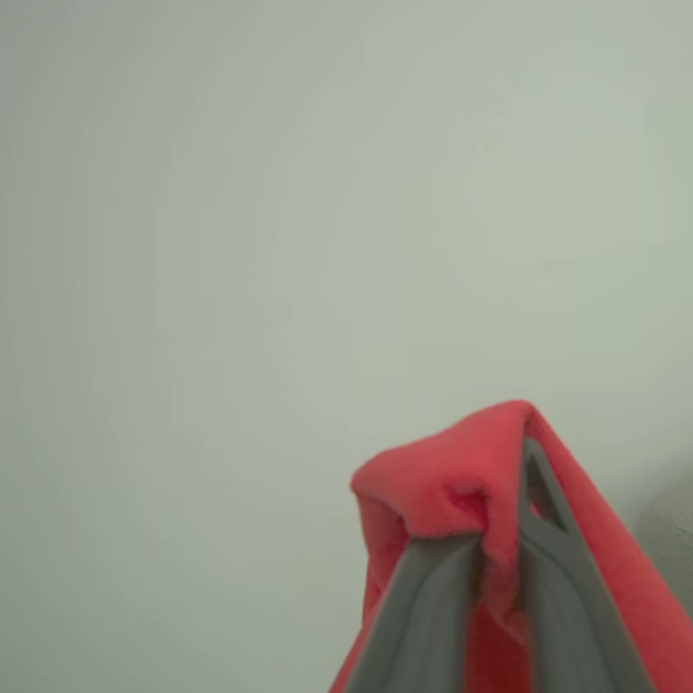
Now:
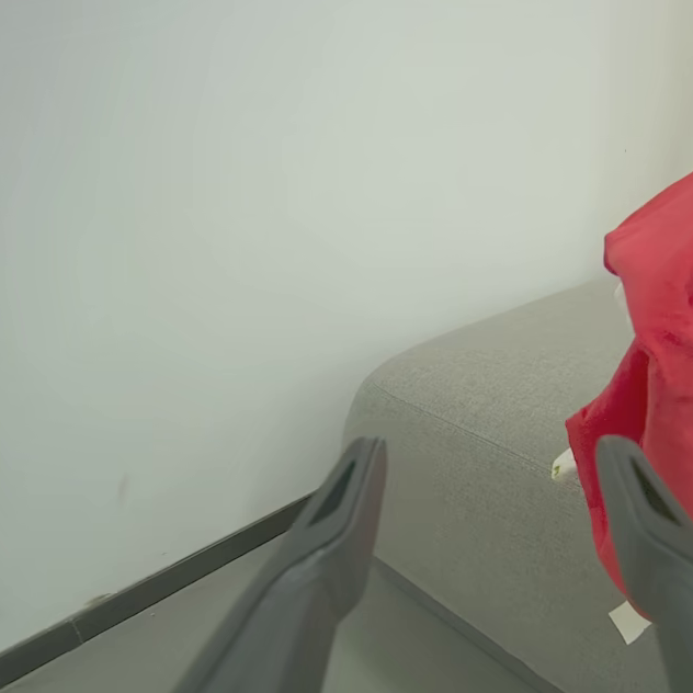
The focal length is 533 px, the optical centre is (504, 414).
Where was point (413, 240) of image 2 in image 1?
[673, 364]
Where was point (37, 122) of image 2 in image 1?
[397, 314]
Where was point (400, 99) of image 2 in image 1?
[661, 242]
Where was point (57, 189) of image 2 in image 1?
[407, 362]
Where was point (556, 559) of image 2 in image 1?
out of view
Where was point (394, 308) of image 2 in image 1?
[655, 430]
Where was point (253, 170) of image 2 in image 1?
[543, 325]
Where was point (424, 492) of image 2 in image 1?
out of view
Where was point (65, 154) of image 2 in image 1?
[413, 334]
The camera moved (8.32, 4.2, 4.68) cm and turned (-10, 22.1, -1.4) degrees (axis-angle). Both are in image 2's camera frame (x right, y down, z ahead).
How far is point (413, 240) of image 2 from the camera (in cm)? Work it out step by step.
Same point in image 1: (673, 364)
Lens distortion: small
With the camera's turn undone = (673, 364) rotated by (10, -22.1, 1.4) degrees = (466, 273)
Disparity in x = 466 - 413 = 53 px
Pixels from centre = 466 - 504 = -38 px
Depth = (focal length * move right - pixels from centre * move ahead) / disparity = (533 * 8.32 - (-38) * 4.68) / 53 = (4434.56 - (-177.84)) / 53 = 4612.4 / 53 = 87.0 cm
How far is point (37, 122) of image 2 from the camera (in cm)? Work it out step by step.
Same point in image 1: (397, 314)
Lens distortion: too large to triangulate
Depth by eye ≈ 47.1 cm
